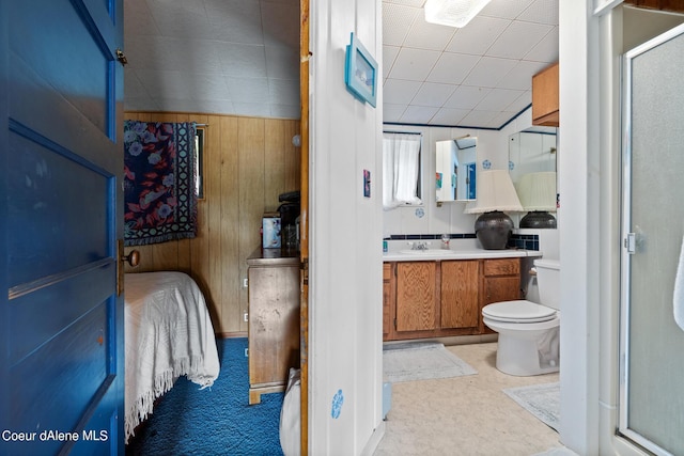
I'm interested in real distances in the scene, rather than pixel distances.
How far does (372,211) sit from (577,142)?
0.99m

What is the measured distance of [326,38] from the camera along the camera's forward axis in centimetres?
96

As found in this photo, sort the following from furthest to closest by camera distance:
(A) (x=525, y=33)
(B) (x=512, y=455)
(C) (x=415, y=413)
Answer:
(A) (x=525, y=33) > (C) (x=415, y=413) > (B) (x=512, y=455)

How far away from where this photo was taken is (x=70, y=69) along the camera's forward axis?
0.67m

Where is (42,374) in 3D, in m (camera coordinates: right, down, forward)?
(-0.56, 0.28, 0.55)

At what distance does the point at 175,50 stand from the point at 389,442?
2.66m

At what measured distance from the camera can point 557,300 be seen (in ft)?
7.33

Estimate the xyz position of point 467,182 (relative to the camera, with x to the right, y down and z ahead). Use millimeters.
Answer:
(1278, -468, 2959)

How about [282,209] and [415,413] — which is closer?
[415,413]

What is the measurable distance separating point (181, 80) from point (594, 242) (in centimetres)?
283

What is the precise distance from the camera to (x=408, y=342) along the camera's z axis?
2.61 metres

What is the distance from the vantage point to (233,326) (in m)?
2.80

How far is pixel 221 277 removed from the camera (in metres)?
2.80

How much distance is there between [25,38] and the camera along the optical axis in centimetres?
51

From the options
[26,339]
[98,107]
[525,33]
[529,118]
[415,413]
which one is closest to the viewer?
[26,339]

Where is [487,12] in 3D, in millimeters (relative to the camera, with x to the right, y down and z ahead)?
(951, -1408, 1896)

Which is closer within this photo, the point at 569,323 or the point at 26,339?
the point at 26,339

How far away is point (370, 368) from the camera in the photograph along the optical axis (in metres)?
1.29

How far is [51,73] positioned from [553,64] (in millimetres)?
2922

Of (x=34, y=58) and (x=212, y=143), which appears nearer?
(x=34, y=58)

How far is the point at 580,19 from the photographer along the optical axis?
4.29 feet

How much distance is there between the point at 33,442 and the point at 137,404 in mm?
1027

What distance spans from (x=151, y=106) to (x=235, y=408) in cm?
254
